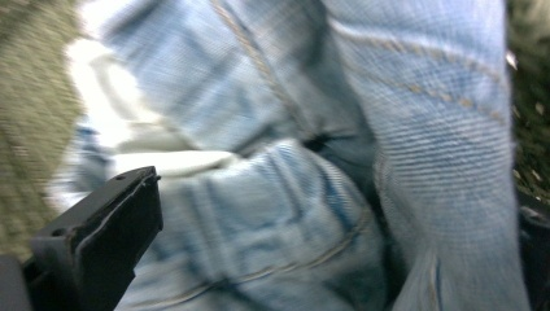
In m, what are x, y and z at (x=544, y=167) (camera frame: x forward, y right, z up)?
(0.161, 0.155, -0.007)

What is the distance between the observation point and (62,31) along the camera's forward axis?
23.3cm

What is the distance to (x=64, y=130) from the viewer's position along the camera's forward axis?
23.1 cm

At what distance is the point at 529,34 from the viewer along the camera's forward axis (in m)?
0.163

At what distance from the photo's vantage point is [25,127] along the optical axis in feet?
0.767

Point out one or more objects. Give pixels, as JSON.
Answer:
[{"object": "jeans", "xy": [422, 97]}]

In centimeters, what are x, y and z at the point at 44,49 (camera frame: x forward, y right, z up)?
(23.6, -19.5, 9.0)

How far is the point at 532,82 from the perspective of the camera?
0.533ft

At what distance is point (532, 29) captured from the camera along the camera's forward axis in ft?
0.534

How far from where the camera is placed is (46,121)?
234 millimetres

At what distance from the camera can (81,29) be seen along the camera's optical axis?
0.229 metres
